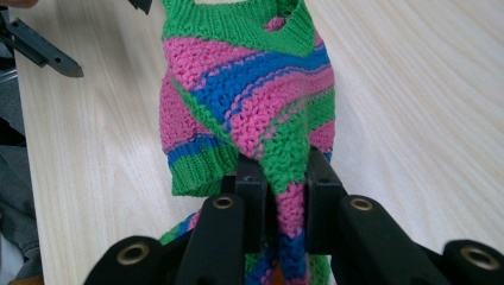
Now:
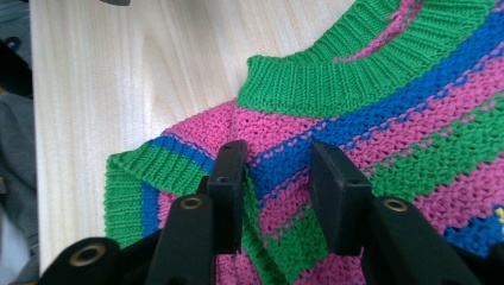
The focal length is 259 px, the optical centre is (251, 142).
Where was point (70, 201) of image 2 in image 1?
[54, 195]
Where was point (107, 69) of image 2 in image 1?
[72, 114]
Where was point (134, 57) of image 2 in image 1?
[89, 105]
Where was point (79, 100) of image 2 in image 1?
[55, 135]
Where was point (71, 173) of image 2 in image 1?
[54, 179]
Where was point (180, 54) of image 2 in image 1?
[117, 99]
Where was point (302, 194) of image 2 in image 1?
hidden
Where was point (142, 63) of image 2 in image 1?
[94, 108]
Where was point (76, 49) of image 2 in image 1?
[51, 104]
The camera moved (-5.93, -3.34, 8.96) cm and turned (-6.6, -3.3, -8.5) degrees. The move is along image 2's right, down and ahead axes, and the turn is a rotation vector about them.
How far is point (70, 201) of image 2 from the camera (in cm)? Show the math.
Match in image 1: (54, 195)
Lens distortion: small
Without the rotation = (54, 195) rotated by (6.6, 3.3, 8.5) degrees = (75, 136)
Shift in y = 136 - 201 = -65 px
Pixels from centre = 136 - 142 = -6 px
Depth = (focal length * move down - pixels from centre * move ahead) / shift = (259 * (-3.34) - (-6) * 8.96) / (-65) = (-865.06 - (-53.76)) / (-65) = -811.3 / (-65) = 12.5 cm
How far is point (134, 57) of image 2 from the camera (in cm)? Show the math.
Match in image 1: (89, 105)
Lens distortion: small
Without the rotation = (89, 105) rotated by (6.6, 3.3, 8.5) degrees = (114, 53)
Shift in x = 114 - 134 = -20 px
Pixels from centre = 114 - 251 = -137 px
Depth = (focal length * move right - pixels from centre * move ahead) / shift = (259 * (-5.93) - (-137) * 8.96) / (-20) = (-1535.87 - (-1227.52)) / (-20) = -308.35 / (-20) = 15.4 cm
